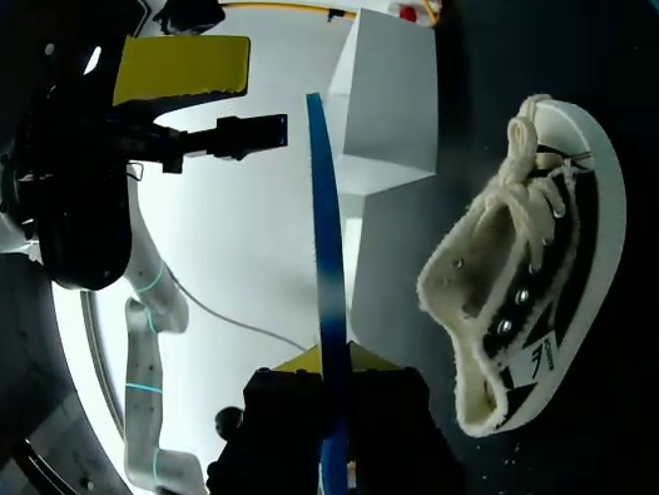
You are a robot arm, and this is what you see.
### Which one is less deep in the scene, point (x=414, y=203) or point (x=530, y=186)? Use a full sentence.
Of point (x=414, y=203) and point (x=530, y=186), nearest the camera position is point (x=530, y=186).

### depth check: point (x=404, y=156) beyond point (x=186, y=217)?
No.

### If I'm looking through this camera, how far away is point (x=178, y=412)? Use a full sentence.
In this image, the depth of point (x=178, y=412) is roughly 1.38 m.

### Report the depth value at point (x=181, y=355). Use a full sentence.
The z-distance from the camera to point (x=181, y=355) is 1.42 m.

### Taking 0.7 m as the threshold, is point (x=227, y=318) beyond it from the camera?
Yes.

